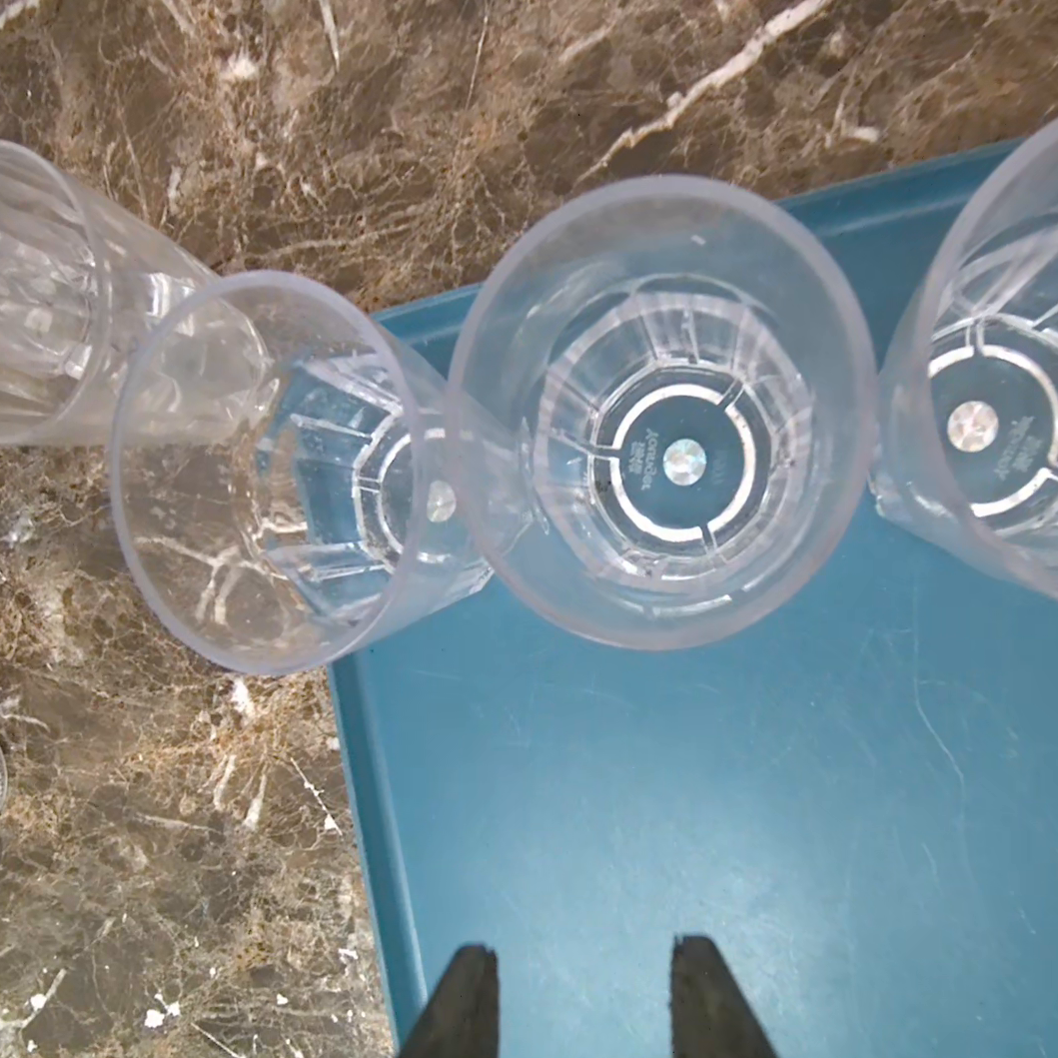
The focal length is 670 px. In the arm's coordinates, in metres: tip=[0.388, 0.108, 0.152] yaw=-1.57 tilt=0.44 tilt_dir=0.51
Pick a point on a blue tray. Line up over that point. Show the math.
Blue tray: at (902, 788)
Spot straight below the gripper: (676, 723)
Offset right in the image ≈ 0.071 m
Offset up in the image ≈ -0.015 m
Image right, in the arm's axes = (cos(yaw), sin(yaw)) = (cos(-1.57), sin(-1.57)) = (0.001, -1.000)
Image up, in the arm's axes = (-sin(yaw), cos(yaw)) = (1.000, 0.001)
Move = offset right × image right + offset up × image up = 0.071 × (0.001, -1.000) + (-0.015) × (1.000, 0.001) = (-0.015, -0.071) m
Goal = tip + move = (0.388, 0.108) + (-0.015, -0.071) = (0.373, 0.037) m
Length of the move = √((-0.015)² + (-0.071)²) = 0.073 m
Already lined up (within 0.02 m)? 0.073 ≥ 0.02, so no
